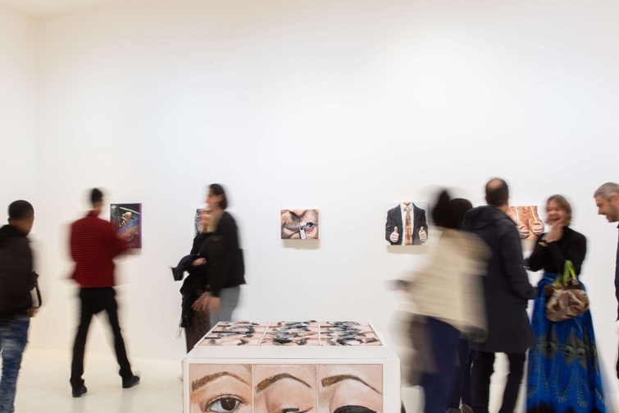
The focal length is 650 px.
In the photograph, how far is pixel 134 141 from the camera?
6970 mm

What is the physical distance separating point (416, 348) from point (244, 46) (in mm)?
4282

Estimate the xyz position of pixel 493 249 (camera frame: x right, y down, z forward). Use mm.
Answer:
(1015, 243, 3734)

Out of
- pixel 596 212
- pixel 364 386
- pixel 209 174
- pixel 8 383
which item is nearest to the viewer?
pixel 364 386

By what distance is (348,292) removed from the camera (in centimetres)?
615

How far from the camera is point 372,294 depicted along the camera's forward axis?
20.0ft

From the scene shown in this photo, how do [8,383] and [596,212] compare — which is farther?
[596,212]

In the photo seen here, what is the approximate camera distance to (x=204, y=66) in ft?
22.2

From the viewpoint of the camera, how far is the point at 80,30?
24.0 ft

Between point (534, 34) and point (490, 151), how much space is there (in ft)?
3.38

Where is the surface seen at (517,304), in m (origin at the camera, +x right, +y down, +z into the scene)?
(1.17, 0.56, 3.78)

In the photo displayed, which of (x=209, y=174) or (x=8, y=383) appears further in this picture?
(x=209, y=174)

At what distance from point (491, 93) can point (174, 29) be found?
3.28 meters

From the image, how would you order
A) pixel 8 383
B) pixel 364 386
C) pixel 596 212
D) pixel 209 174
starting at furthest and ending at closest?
1. pixel 209 174
2. pixel 596 212
3. pixel 8 383
4. pixel 364 386

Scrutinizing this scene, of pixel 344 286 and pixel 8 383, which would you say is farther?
pixel 344 286

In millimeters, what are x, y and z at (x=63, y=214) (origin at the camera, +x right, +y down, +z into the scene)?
(-2817, 88, 7209)

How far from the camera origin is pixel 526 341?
3790 millimetres

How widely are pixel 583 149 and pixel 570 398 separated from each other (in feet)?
7.19

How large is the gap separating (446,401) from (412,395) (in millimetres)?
1963

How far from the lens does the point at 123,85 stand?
23.2ft

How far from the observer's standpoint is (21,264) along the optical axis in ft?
12.5

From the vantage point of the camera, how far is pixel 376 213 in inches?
241

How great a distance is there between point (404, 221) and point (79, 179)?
3680 millimetres
